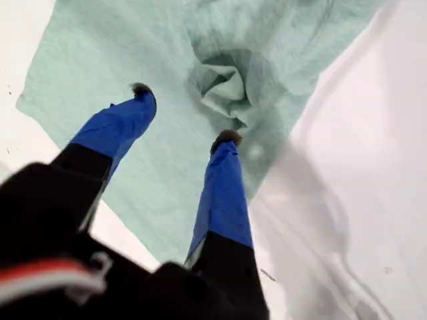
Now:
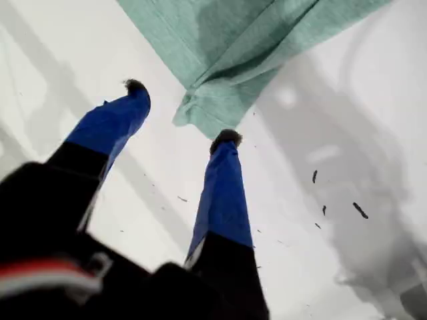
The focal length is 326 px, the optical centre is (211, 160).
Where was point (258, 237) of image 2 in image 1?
hidden
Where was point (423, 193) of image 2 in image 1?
[290, 245]
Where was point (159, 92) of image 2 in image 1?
[114, 204]
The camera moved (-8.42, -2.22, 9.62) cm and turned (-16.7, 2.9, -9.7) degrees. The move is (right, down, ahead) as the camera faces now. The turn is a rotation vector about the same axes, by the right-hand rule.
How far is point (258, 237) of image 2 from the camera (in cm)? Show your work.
Same point in image 1: hidden, so can't triangulate
Depth: about 29.9 cm
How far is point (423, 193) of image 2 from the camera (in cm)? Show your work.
Same point in image 1: (290, 245)
Lens distortion: small
Corrected for the turn = (290, 245) rotated by (16.7, -2.9, 9.7) degrees = (263, 158)
Shift in x = 263 - 423 = -160 px
Pixels from centre = 263 - 211 = 52 px
Depth = (focal length * move right - pixels from centre * move ahead) / shift = (326 * (-8.42) - 52 * 9.62) / (-160) = (-2744.92 - 500.24) / (-160) = -3245.16 / (-160) = 20.3 cm
